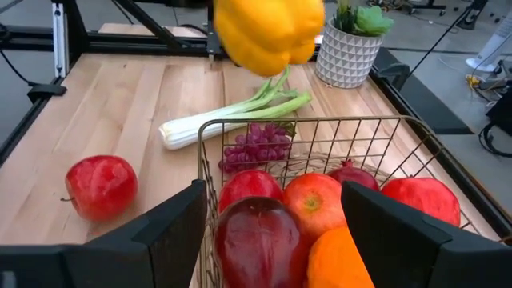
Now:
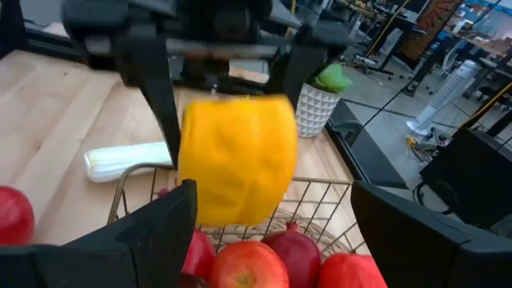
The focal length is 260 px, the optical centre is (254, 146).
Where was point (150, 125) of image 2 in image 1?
[202, 97]
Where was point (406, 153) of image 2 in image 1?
[468, 95]
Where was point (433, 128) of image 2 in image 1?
[501, 61]
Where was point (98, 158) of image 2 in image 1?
[169, 128]
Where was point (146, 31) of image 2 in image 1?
out of view
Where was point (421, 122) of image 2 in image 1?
[485, 56]
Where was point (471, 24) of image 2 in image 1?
out of view
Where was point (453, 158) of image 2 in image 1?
out of view
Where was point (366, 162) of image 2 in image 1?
[419, 112]
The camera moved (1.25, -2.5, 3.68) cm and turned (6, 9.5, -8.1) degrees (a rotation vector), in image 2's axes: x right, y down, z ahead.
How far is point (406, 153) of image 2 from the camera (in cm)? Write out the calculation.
Match in image 1: (468, 95)
Lens distortion: small
With the camera's turn undone = (468, 95) rotated by (-6, -9.5, 8.1) degrees = (405, 151)
Shift in y = 151 - 153 = -2 px, too small to triangulate
Estimated depth: about 271.4 cm
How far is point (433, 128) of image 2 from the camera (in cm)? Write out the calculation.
Match in image 1: (501, 61)
Lens distortion: small
With the camera's turn undone = (501, 61) rotated by (-6, -9.5, 8.1) degrees = (432, 126)
Shift in y = 126 - 128 = -2 px, too small to triangulate
Estimated depth: about 317.2 cm
